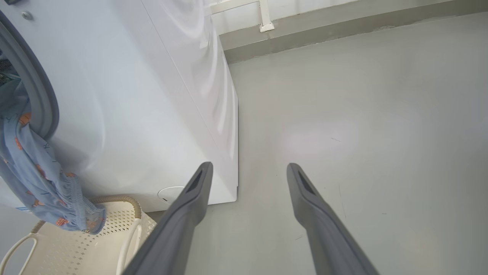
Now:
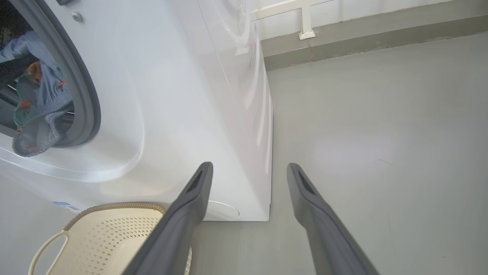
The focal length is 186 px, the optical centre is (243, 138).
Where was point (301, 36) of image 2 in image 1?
[261, 29]
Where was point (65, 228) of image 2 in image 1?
[32, 231]
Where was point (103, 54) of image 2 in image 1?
[54, 49]
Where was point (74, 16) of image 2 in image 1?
[23, 14]
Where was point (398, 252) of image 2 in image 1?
[344, 211]
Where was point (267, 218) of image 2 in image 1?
[234, 199]
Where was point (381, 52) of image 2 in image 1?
[334, 42]
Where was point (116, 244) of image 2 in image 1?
[89, 243]
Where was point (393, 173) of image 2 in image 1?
[341, 147]
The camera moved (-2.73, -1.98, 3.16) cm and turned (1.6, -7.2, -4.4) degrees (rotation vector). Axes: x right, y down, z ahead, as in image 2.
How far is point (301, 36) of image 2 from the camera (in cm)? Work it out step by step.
Match in image 1: (261, 29)
Lens distortion: small
With the camera's turn undone = (261, 29) rotated by (-1.6, 7.2, 4.4) degrees = (293, 36)
Shift in x = 293 − 301 = -8 px, too small to triangulate
Estimated depth ≈ 80.6 cm
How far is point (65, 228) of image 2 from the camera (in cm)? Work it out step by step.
Match in image 1: (32, 231)
Lens distortion: too large to triangulate
Estimated depth ≈ 38.0 cm
